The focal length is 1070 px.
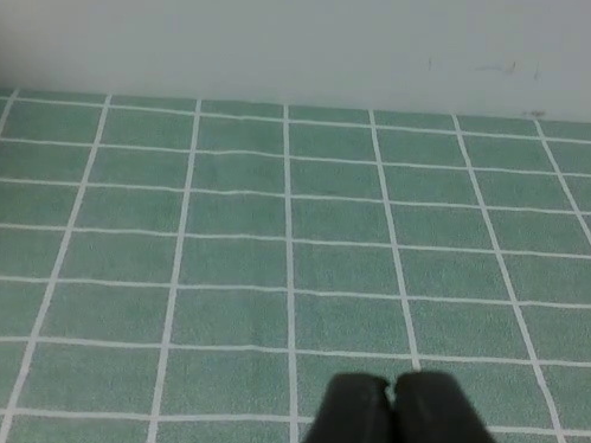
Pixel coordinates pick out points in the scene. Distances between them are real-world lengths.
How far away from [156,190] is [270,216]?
56 millimetres

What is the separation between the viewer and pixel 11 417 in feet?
1.23

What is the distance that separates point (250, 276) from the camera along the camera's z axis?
457mm

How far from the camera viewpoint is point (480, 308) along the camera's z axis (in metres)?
0.45

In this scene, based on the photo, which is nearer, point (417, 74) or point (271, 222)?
point (271, 222)

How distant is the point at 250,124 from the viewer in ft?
1.91

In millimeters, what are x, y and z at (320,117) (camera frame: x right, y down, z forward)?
(14, -58, 595)

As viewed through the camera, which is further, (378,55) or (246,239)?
(378,55)

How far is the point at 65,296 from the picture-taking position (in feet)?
1.43

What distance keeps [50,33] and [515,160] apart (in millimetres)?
259

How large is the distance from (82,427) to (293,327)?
0.10 meters

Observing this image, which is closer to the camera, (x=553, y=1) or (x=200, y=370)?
(x=200, y=370)

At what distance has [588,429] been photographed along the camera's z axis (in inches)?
15.33

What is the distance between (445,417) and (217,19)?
0.50 metres

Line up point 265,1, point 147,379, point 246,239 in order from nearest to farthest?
point 147,379, point 246,239, point 265,1

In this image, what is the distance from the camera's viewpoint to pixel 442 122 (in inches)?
23.85

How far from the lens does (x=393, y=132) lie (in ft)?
1.93

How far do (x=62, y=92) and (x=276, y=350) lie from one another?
9.68 inches

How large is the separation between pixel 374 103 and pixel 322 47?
1.83 inches

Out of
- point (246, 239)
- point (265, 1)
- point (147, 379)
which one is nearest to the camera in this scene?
point (147, 379)

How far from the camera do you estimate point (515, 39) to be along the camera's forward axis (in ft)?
1.95

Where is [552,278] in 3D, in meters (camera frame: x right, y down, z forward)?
(0.114, 0.026, 0.474)

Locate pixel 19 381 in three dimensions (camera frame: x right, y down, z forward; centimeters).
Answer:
(-9.7, 5.6, 38.9)
